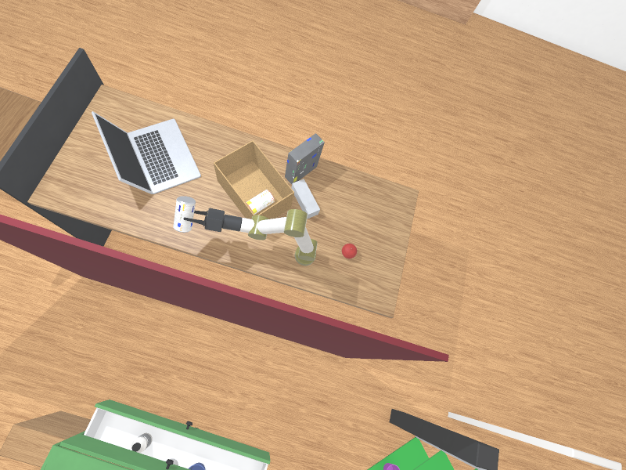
* **3D distance between the block near (305,198) and the spot at (354,170):** 1.1 ft.
* **3D distance between the laptop near (149,155) and the box near (304,158):** 2.4 ft.
* **3D distance between the can near (182,212) and the spot at (37,329):** 4.8 ft.
* **3D distance between the spot at (297,188) and the spot at (158,445):** 4.1 ft.
* **3D distance between the spot at (300,176) and the spot at (411,238):** 3.9 ft.
* **depth reading for the can near (182,212):** 4.2 ft.
* **the laptop near (149,155) z-depth:** 5.3 ft.
